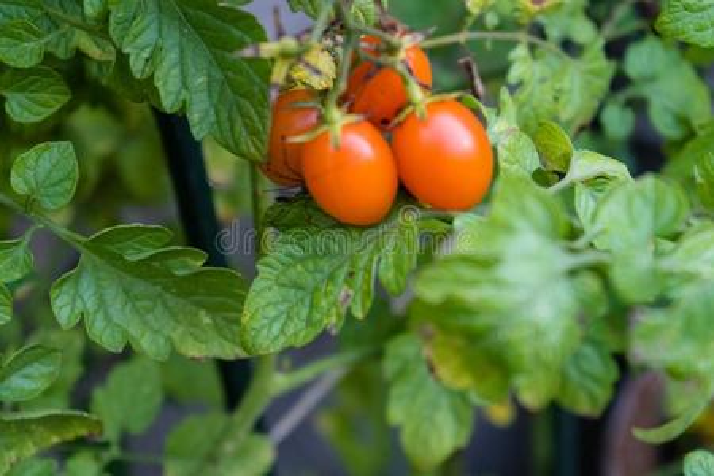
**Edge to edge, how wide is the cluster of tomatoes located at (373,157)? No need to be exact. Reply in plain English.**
That'd be about 75 millimetres.

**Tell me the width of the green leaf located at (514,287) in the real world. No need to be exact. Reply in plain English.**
It's about 64 millimetres across.

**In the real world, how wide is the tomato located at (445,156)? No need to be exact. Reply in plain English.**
Roughly 32 millimetres.

